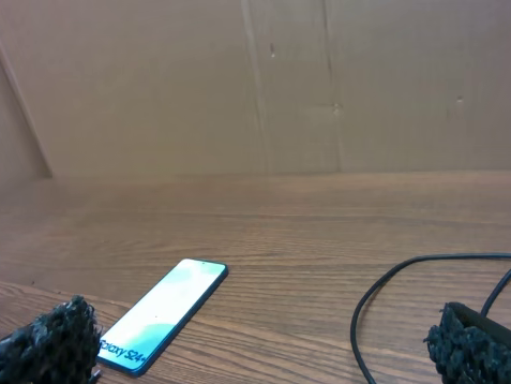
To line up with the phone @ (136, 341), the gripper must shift left.
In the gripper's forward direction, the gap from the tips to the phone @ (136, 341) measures 7.0 in.
